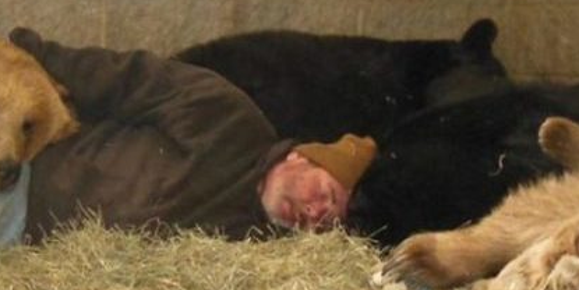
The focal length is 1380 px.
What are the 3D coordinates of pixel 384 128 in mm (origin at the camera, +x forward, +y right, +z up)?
(5809, 398, 68)

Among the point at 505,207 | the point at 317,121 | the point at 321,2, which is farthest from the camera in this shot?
the point at 321,2

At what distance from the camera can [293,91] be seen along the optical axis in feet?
18.9

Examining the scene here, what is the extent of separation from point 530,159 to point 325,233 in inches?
28.8

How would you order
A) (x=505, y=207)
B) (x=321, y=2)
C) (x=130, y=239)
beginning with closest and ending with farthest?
(x=505, y=207), (x=130, y=239), (x=321, y=2)

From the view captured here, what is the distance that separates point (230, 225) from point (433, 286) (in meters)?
1.35

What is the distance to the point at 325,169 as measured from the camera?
15.9ft

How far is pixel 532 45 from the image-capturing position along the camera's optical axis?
294 inches

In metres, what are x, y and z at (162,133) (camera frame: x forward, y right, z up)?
(5.02, -0.46, 0.04)

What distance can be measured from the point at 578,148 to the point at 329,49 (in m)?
2.11

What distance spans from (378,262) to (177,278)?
0.62 metres

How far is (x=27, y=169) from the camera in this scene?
4770 mm

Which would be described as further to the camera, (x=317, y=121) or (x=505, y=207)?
(x=317, y=121)

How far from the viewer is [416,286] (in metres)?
3.64

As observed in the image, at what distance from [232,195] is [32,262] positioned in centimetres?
84

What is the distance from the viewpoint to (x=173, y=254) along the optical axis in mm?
4318

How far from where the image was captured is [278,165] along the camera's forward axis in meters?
4.90

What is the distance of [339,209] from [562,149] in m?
0.98

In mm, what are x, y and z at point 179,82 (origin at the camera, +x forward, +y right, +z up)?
(5101, -409, 230)

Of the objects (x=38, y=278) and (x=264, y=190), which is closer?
(x=38, y=278)

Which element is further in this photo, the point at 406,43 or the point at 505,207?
the point at 406,43

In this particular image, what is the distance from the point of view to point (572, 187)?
3690 millimetres

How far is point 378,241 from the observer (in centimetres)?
460
